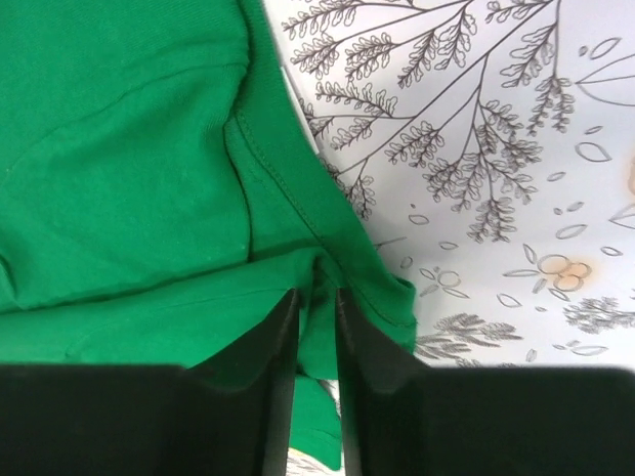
Prompt: Not the pixel distance, the real one: how far is pixel <401, 59> from pixel <577, 248>? No need to be exact.
Response: Approx. 9 cm.

Prompt: How distant is pixel <117, 283> from pixel <614, 265>? No need to be exact.
Response: Approx. 22 cm.

Prompt: What is the Euclidean distance between pixel <20, 72> and pixel <384, 49>? No need to be exact.
Response: Approx. 14 cm.

